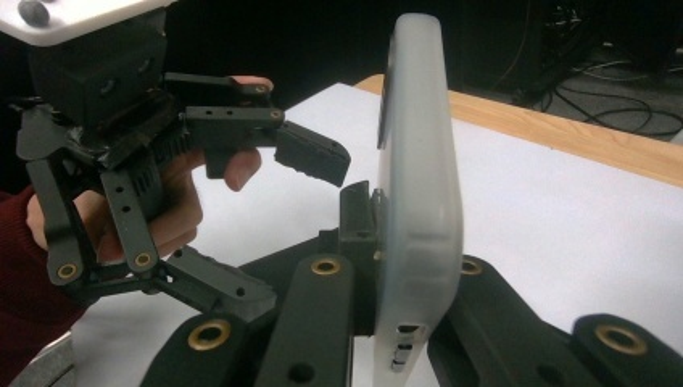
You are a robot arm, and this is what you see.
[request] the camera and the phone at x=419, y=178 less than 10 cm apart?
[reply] yes
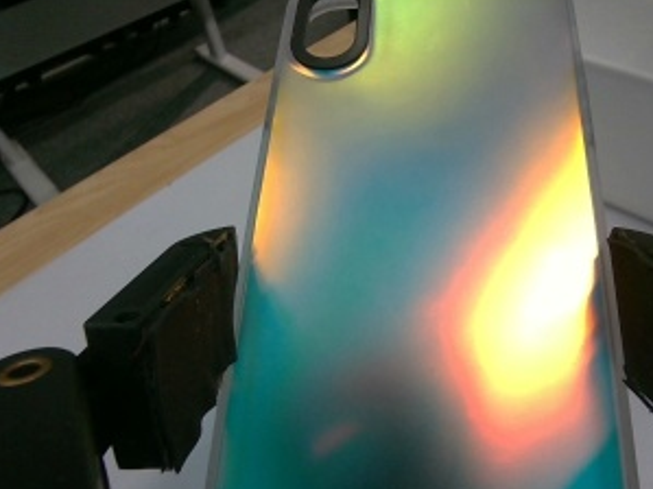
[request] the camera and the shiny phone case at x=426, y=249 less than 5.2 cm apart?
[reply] no
